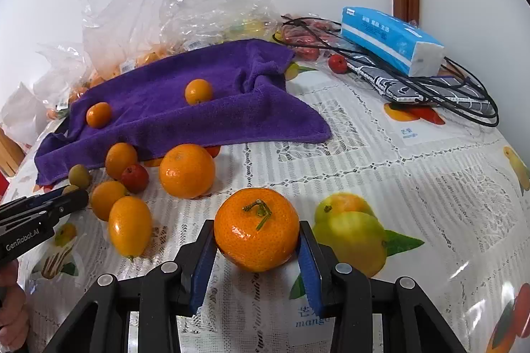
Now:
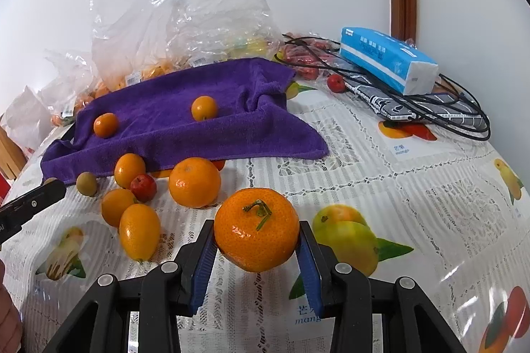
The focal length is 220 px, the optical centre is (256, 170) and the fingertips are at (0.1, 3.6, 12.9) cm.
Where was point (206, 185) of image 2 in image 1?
[199, 174]
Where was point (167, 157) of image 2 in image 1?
[160, 145]
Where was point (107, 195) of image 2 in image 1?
[98, 188]
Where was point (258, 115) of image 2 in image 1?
[255, 96]
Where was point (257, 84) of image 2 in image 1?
[254, 65]
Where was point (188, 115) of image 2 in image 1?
[182, 100]
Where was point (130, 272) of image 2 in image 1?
[122, 269]
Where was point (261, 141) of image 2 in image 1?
[259, 124]
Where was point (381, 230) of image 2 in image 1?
[390, 221]
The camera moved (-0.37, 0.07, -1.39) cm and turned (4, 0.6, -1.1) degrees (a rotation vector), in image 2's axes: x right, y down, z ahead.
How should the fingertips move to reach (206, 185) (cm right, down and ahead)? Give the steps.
In image 1: (199, 174)
Lens distortion: small
With the camera's turn undone = (199, 174) rotated by (-4, -0.6, 1.1) degrees = (196, 188)
Disparity in x = 196 - 206 = -10 px
Pixels from centre = 196 - 256 = -60 px
Depth = (focal length * move right - pixels from centre * move ahead) / disparity = (220 * (-0.37) - (-60) * (-1.39)) / (-10) = (-81.4 - 83.4) / (-10) = -164.8 / (-10) = 16.5 cm
Right of the camera ≈ -3.9 cm
Down from the camera ≈ 1.2 cm
From the fingertips = (right, down, depth) - fingertips = (-3.9, 1.2, 16.5) - (0.1, 3.6, 12.9) = (-4.0, -2.4, 3.6) cm
Between the fingers? no
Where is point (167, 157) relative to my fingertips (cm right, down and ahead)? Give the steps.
In image 1: (160, 145)
Lens distortion: too large to triangulate
Depth by eye ≈ 20.2 cm
Right of the camera ≈ -8.7 cm
Down from the camera ≈ -1.3 cm
From the fingertips = (right, down, depth) - fingertips = (-8.7, -1.3, 20.2) - (0.1, 3.6, 12.9) = (-8.8, -4.9, 7.3) cm
Between the fingers? no
